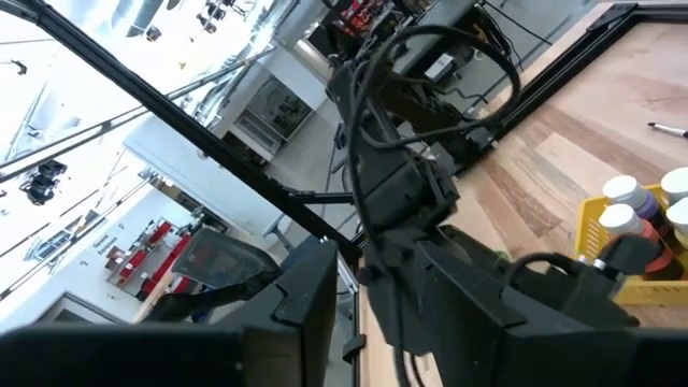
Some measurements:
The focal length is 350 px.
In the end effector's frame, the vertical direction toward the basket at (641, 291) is down.
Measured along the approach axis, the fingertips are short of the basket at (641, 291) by 17.7 cm.
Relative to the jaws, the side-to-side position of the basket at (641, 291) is 26.8 cm right.
